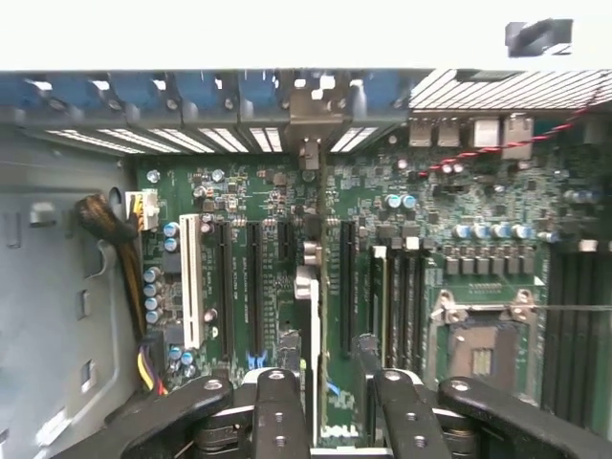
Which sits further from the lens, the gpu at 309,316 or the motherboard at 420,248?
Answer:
The motherboard
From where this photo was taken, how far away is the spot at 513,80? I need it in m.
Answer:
About 0.156 metres
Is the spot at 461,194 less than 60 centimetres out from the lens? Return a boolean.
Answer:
True
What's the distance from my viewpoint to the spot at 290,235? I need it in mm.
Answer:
About 243 millimetres
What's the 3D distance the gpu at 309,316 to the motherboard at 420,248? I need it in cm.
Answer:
About 9.6 centimetres
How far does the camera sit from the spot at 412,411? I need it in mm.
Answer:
About 87 millimetres
